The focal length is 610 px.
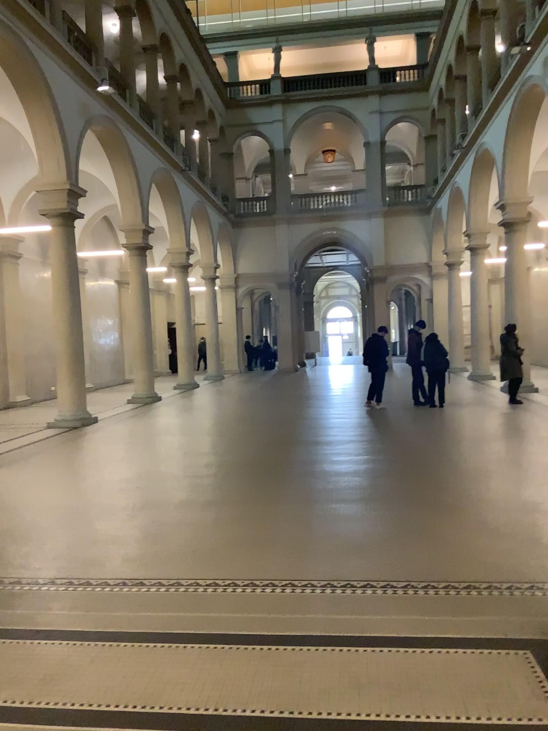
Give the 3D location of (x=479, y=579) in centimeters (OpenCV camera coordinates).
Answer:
(127, 137, 372)

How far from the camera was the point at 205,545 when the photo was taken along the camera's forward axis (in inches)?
178

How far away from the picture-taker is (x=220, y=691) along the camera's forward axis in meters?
2.68

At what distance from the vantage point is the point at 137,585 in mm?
3873

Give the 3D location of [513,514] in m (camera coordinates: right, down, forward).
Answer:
(1.89, 1.23, 4.76)

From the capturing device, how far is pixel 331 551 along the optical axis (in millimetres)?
4328

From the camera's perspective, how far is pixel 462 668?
2.81 m

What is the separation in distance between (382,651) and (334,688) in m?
0.43

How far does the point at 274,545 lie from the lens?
4477 mm

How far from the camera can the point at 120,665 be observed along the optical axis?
9.69ft

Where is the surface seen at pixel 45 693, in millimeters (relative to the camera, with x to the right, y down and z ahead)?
(-1021, 1511, 2719)

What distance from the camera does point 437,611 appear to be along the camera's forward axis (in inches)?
133

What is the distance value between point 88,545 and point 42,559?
35 centimetres

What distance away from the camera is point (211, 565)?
13.6 feet
